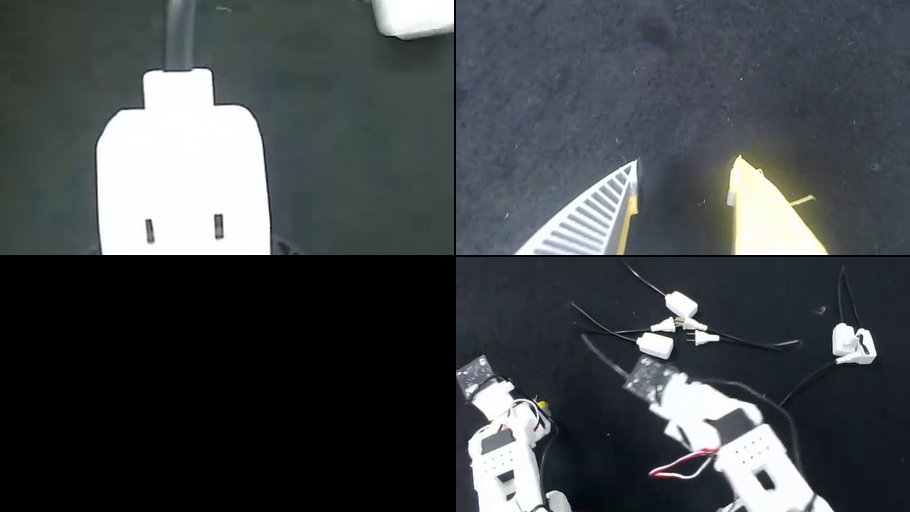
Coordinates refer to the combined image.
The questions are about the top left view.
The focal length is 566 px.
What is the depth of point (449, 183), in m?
0.217
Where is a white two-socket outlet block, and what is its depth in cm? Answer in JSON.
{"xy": [184, 206], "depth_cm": 11.3}
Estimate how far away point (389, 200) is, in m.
0.211
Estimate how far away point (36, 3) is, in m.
0.178
